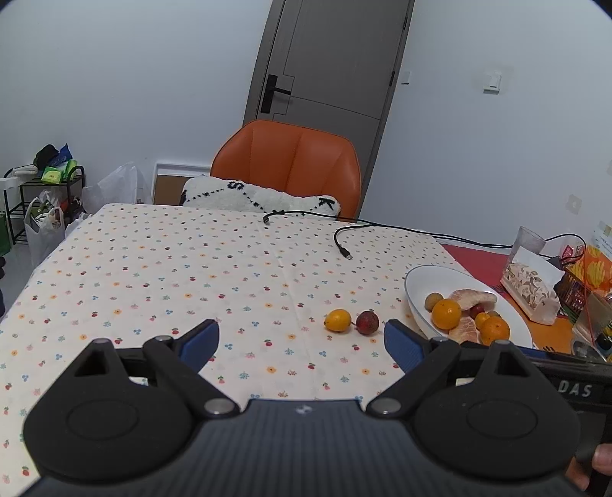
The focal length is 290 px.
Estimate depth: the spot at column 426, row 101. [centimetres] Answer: Around 130.1cm.
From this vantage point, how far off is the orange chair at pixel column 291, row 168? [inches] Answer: Around 36.2in.
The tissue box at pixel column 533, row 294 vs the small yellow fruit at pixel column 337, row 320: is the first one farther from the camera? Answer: Yes.
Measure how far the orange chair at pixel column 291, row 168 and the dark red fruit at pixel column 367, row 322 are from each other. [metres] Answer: Around 0.732m.
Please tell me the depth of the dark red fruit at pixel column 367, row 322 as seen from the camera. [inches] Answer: Around 11.5in.
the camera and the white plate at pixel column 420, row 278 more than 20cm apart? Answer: Yes.
